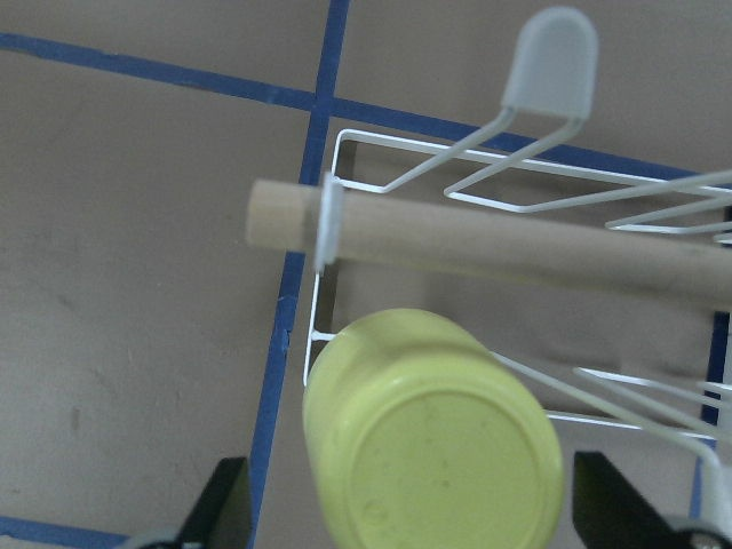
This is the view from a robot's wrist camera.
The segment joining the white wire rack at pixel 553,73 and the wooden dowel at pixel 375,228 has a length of 6.0 cm.
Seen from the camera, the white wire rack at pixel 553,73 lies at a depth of 12.3 cm.
